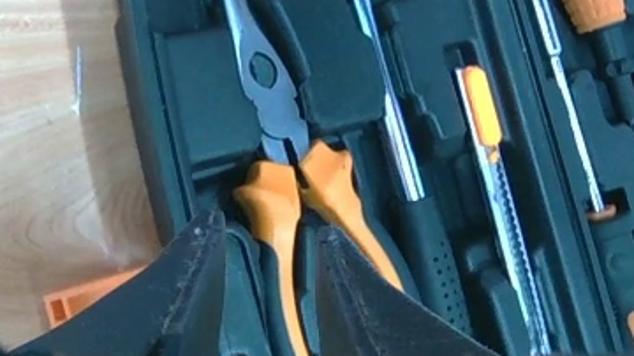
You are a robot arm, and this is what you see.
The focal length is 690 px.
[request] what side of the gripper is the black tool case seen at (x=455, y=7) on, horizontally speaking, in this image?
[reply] right
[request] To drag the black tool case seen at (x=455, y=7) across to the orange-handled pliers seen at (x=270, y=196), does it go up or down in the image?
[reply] down
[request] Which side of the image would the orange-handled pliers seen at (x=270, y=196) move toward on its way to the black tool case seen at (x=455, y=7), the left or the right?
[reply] right
